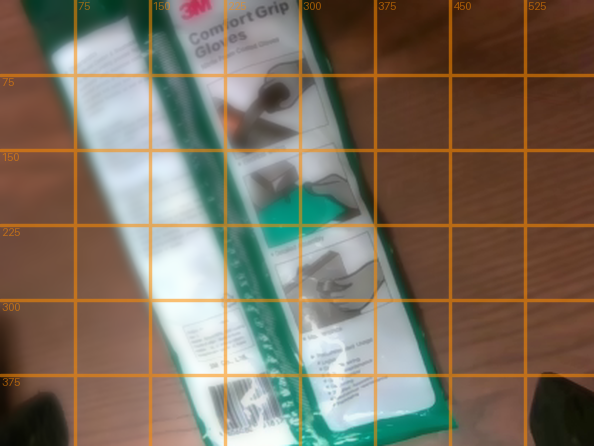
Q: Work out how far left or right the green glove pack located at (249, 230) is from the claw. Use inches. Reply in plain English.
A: The lateral shift required before the jaws line up with the green glove pack located at (249, 230) is 0.8 inches to the left.
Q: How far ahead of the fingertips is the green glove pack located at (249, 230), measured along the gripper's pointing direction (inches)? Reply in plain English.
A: Ignoring sideways offset, the green glove pack located at (249, 230) is ahead of the fingertips along the gripper's pointing direction by 5.8 inches.
